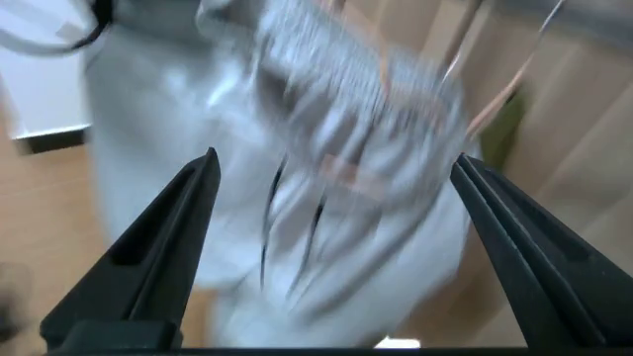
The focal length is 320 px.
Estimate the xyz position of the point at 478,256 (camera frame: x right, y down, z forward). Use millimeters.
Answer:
(374, 177, 734)

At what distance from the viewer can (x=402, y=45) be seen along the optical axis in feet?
2.194

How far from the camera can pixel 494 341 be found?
78.9 centimetres

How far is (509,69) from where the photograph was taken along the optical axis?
1.797ft

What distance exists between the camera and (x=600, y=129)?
0.495m

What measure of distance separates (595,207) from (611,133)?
13.2cm

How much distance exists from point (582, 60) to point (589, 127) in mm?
105

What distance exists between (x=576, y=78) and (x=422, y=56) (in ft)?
0.859

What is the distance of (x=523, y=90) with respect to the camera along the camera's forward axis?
0.545m

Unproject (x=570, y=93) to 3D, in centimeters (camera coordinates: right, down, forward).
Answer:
(40.5, -13.8, 50.3)

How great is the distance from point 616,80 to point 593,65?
1.43 inches

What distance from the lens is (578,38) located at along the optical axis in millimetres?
468

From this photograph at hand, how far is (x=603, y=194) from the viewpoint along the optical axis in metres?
0.525

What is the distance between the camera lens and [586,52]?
0.469 meters

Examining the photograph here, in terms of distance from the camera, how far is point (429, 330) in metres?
0.958

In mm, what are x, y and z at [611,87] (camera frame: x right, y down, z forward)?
(437, -137, 466)
